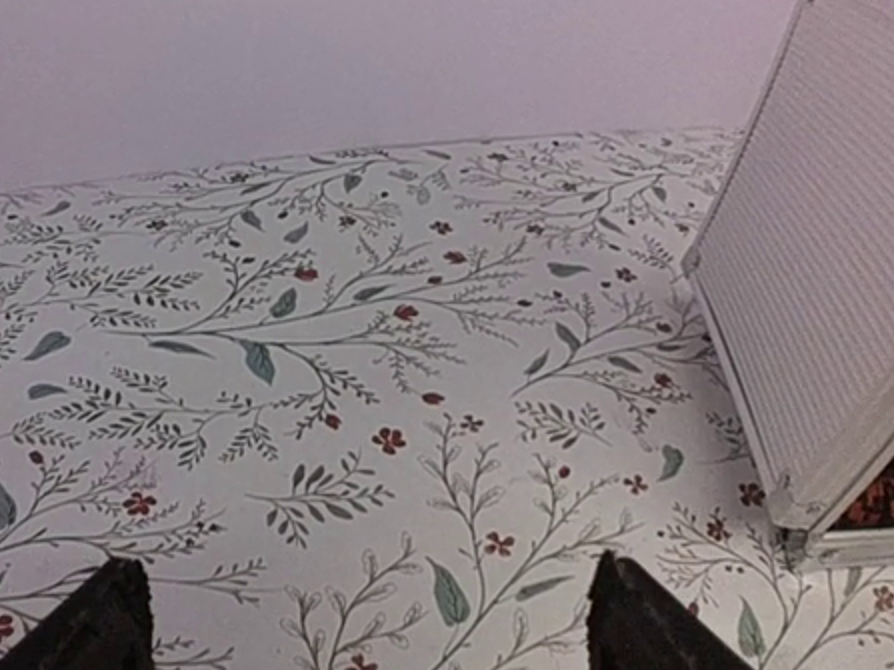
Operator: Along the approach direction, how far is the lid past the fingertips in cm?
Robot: 15.5
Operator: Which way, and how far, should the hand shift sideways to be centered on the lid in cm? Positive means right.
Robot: +20.5
